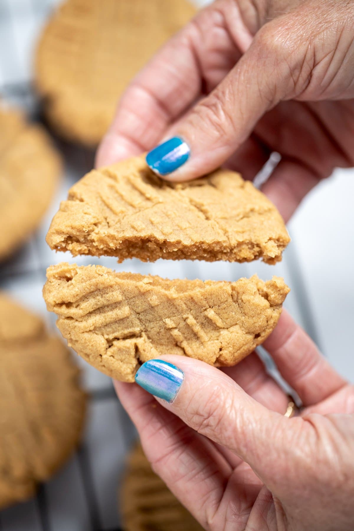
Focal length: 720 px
Operator: What is the maximum extent of the golden brown cookie near 160,316 in inches? Number only.
Robot: 2.6
